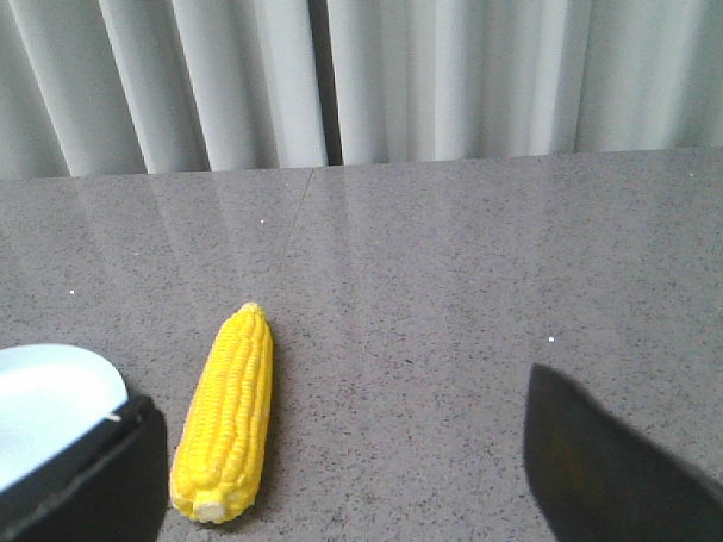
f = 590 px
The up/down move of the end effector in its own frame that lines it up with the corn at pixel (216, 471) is 13.7 centimeters down.
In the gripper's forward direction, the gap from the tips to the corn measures 15.7 centimeters.
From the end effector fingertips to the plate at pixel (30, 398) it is 39.4 centimeters.
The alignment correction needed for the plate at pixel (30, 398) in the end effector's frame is 23.0 centimeters left and 16.7 centimeters down.
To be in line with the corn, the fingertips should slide 6.9 centimeters left.
